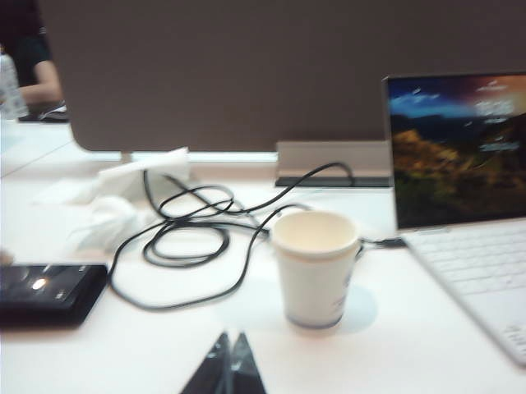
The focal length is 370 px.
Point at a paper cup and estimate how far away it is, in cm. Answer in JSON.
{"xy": [316, 266], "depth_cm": 28.4}
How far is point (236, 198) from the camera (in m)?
0.596
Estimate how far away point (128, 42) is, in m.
0.668
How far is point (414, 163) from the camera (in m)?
0.474
